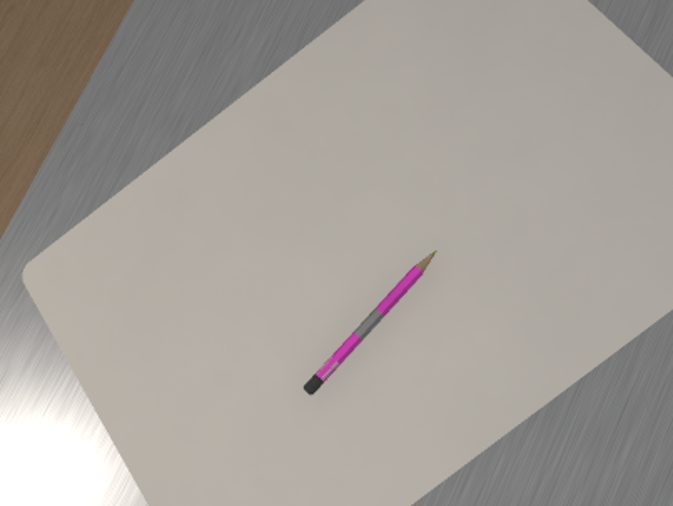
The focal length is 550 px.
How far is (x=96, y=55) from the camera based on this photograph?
4.397 feet

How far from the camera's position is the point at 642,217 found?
328 mm

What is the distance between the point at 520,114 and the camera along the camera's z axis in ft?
1.19

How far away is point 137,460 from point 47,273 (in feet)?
0.49

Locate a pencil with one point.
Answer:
[366, 326]

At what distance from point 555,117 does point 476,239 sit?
9.3 cm

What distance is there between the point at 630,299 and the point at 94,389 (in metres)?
0.34

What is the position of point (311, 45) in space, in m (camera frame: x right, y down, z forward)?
(-0.017, -0.145, 0.408)

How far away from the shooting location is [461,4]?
15.48 inches

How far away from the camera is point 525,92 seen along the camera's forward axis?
0.37m

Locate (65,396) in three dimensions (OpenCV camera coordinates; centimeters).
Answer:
(-18.3, 9.8, 37.2)

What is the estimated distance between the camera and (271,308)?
359 millimetres

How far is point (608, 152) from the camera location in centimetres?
34.4

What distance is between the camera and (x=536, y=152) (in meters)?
0.35
